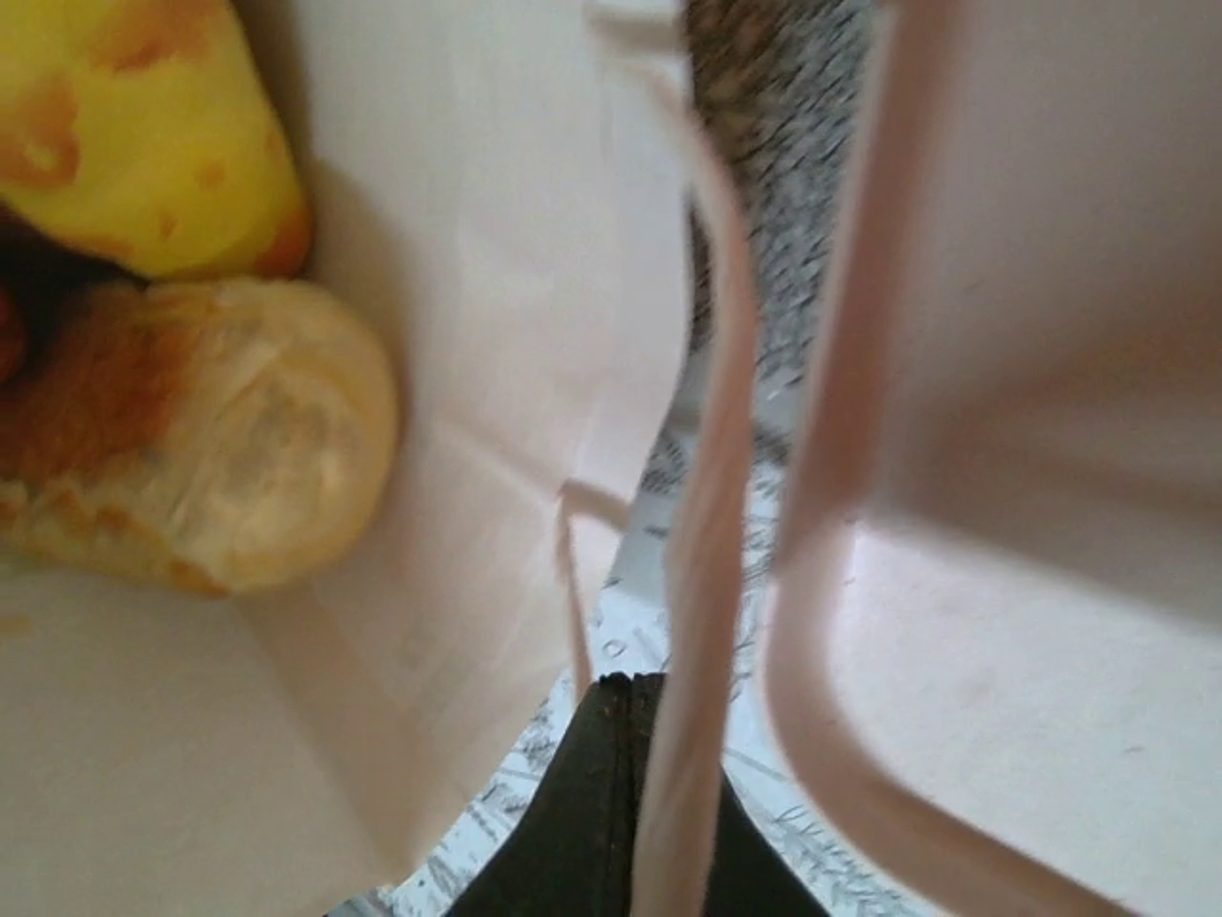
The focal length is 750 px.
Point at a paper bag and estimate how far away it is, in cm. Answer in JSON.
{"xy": [426, 644], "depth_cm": 15.6}
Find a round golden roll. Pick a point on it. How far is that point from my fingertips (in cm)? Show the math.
Where the fingertips would meet: at (629, 714), depth ≈ 9.6 cm
Round golden roll: at (201, 430), depth ≈ 12.4 cm
Forward = object depth − fingertip depth = 12.4 − 9.6 = 2.8 cm
Right of the fingertips ≈ -7.1 cm
Down from the fingertips ≈ -3.8 cm
Distance = √(forward² + right² + down²) = √(2.8² + (-7.1)² + (-3.8)²) = 8.5 cm
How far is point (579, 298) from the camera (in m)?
0.128
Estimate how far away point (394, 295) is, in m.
0.146
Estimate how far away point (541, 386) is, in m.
0.135
